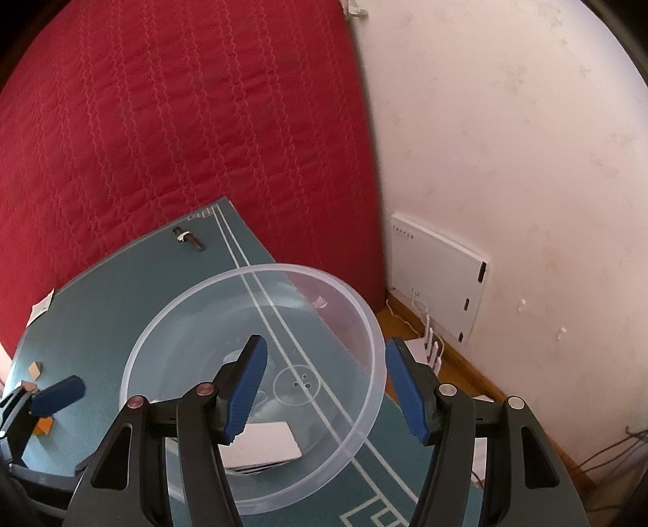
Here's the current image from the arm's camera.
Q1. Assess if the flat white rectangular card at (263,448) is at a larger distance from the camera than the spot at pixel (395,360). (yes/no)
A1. yes

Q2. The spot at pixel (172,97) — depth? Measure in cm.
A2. approx. 42.5 cm

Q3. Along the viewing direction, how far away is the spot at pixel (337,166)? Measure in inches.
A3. approx. 29.1 in

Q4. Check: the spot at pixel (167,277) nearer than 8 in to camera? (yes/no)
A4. no

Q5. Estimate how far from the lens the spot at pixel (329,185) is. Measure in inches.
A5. approx. 29.7 in

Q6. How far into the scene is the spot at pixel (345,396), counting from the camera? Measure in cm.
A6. approx. 16.5 cm

